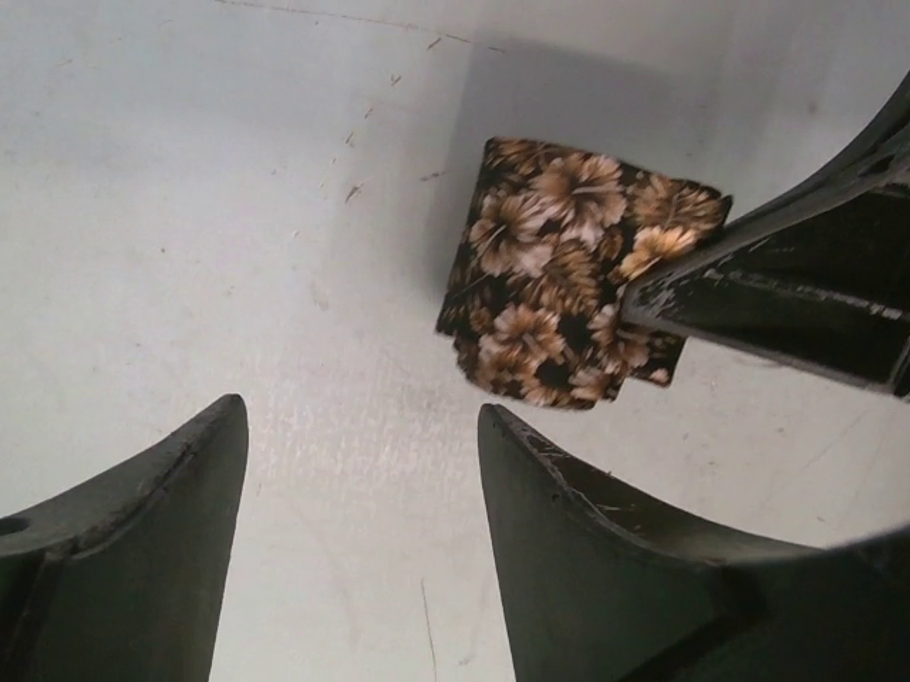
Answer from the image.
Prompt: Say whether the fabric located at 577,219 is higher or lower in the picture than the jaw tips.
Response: higher

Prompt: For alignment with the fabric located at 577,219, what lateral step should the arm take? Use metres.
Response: right by 0.069 metres

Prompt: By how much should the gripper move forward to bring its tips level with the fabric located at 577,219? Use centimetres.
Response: 7.0 centimetres

